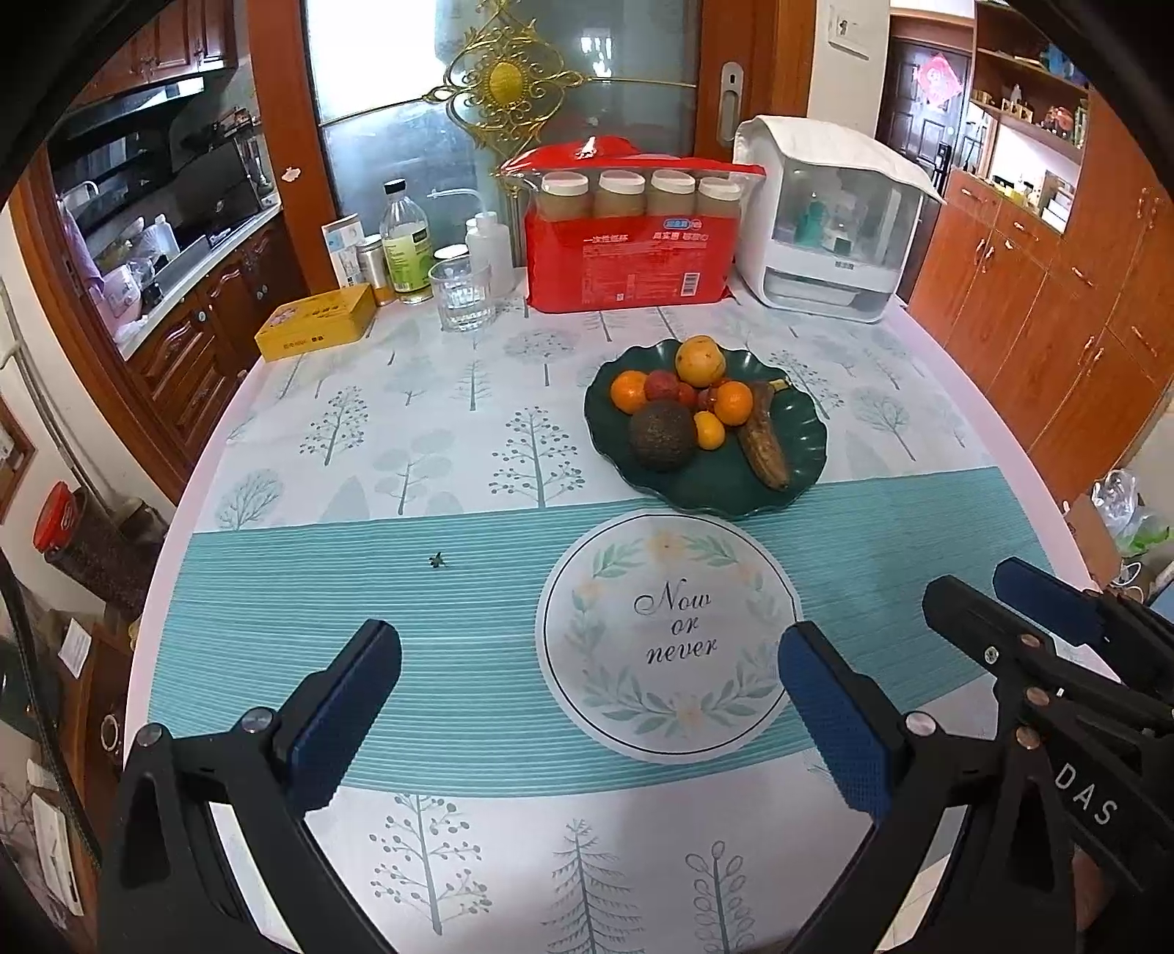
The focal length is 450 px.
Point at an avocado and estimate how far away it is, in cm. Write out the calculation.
Location: (662, 432)
Edge pixels: (660, 400), (664, 471)
Span in pixels = sqrt((664 - 660)^2 + (471 - 400)^2) = 71 px
Actual span ≈ 6.1 cm
Depth = focal length * actual span / span in pixels = 450 * 6.1 / 71 = 38.7 cm
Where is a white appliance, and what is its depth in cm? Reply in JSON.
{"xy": [825, 236], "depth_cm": 50.0}
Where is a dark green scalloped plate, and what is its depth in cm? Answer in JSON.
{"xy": [719, 485], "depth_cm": 39.3}
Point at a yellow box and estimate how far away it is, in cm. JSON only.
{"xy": [328, 319], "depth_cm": 53.3}
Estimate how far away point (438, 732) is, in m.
0.271
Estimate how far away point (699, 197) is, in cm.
47.0
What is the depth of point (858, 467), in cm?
41.1
